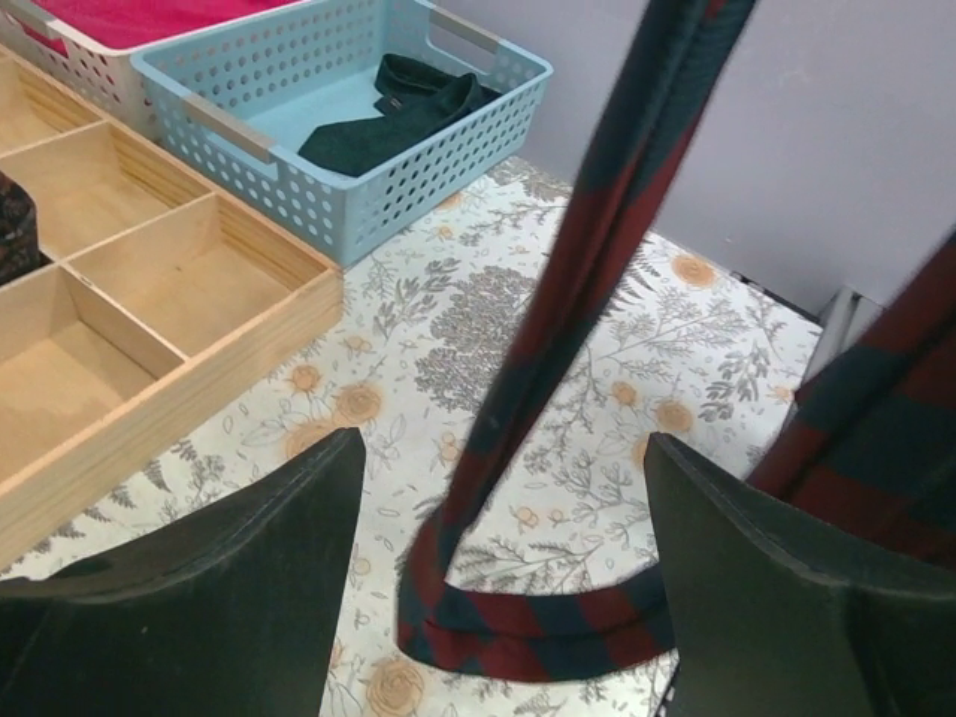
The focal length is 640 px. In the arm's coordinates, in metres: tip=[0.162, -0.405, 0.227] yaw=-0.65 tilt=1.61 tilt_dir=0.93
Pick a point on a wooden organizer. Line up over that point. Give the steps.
Wooden organizer: at (45, 387)
Spot straight below the gripper: (409, 704)
Error right in the image ≈ -0.228 m
Error up in the image ≈ 0.151 m
Image right, in the arm's axes = (cos(yaw), sin(yaw)) = (cos(-0.65), sin(-0.65)) = (0.796, -0.605)
Image up, in the arm's axes = (-sin(yaw), cos(yaw)) = (0.605, 0.796)
Move = error right · image right + error up · image up = -0.228 · (0.796, -0.605) + 0.151 · (0.605, 0.796) = (-0.090, 0.258) m
New position = tip + move = (0.162, -0.405) + (-0.090, 0.258) = (0.072, -0.147) m
Length of the move = √((-0.090)² + 0.258²) = 0.273 m
Lined up before the move (within 0.02 m)? 0.273 ≥ 0.02, so no
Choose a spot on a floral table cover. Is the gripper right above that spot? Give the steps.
Floral table cover: at (687, 369)
Spot straight below the gripper: (409, 704)
Error right in the image ≈ 0.186 m
Error up in the image ≈ 0.247 m
Image right, in the arm's axes = (cos(yaw), sin(yaw)) = (cos(-0.65), sin(-0.65)) = (0.796, -0.605)
Image up, in the arm's axes = (-sin(yaw), cos(yaw)) = (0.605, 0.796)
Move = error right · image right + error up · image up = 0.186 · (0.796, -0.605) + 0.247 · (0.605, 0.796) = (0.297, 0.084) m
New position = tip + move = (0.162, -0.405) + (0.297, 0.084) = (0.459, -0.321) m
Length of the move = √(0.297² + 0.084²) = 0.309 m
Lined up (within 0.02 m)? 0.309 ≥ 0.02, so no
